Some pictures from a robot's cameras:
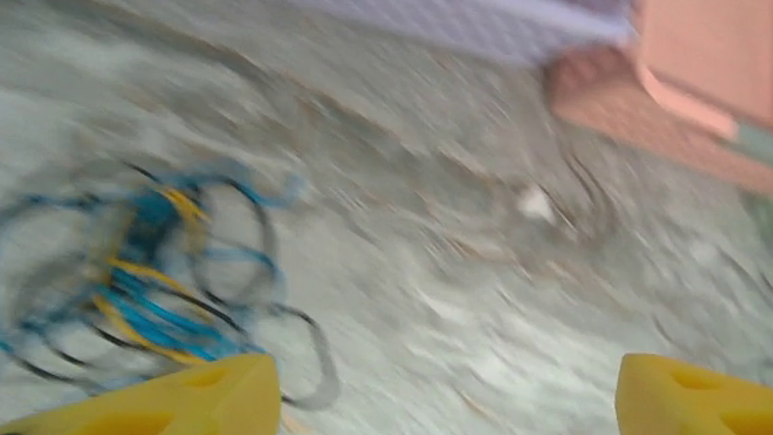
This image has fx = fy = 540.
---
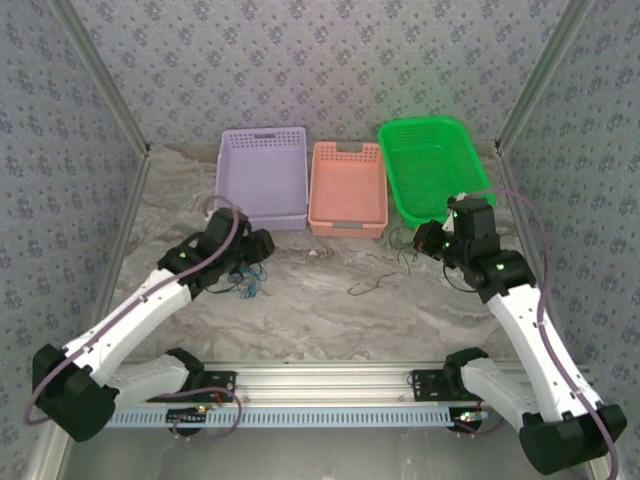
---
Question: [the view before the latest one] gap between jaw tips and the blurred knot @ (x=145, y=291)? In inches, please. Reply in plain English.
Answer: Approximately 6.9 in.

